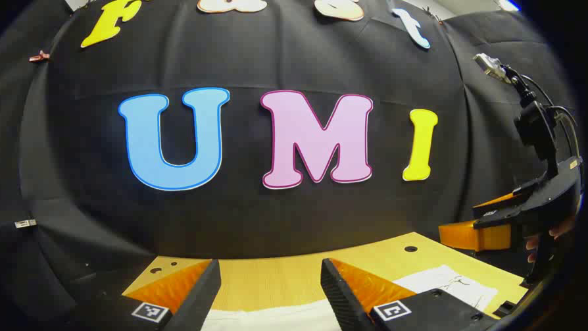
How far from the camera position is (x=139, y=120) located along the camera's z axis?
48.6 cm

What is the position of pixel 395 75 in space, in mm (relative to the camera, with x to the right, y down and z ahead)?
(406, -392, 683)

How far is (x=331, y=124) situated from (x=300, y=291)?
0.563m

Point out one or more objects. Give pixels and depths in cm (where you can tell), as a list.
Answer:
- table (269,281): 54.4 cm
- white cloth (444,284)

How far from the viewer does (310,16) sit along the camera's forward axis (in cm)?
57.6

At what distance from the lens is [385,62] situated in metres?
0.671

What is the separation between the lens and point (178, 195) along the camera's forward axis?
56.7 cm

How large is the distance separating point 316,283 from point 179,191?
514mm

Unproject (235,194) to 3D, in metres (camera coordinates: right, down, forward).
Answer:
(-0.176, 0.100, 0.610)

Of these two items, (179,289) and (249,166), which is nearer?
(179,289)

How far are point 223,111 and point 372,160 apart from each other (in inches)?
20.32

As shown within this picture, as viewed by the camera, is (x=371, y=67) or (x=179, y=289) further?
(x=371, y=67)

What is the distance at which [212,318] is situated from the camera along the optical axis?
13.56 inches

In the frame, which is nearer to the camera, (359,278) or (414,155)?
(359,278)

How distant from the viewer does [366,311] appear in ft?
0.242

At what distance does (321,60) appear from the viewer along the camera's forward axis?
2.001ft

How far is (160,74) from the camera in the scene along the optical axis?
482mm

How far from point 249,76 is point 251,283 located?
701 mm
